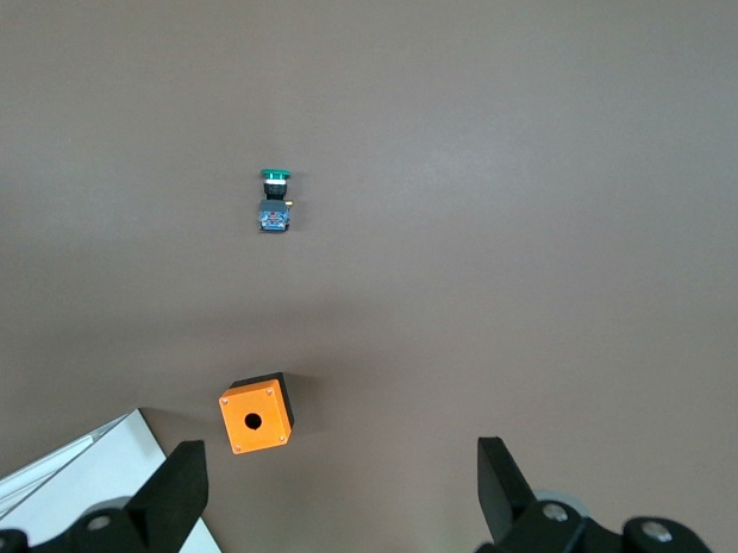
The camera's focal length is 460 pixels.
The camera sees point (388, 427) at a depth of 66 cm.
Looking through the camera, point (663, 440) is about 65 cm away.
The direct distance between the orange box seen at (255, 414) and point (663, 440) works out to 58 cm.
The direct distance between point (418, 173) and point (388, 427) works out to 36 cm.
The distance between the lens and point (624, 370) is 64 cm.
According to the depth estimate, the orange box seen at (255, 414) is 60 cm from the camera.
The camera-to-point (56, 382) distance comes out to 65 cm.
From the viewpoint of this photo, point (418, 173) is 61 cm away.
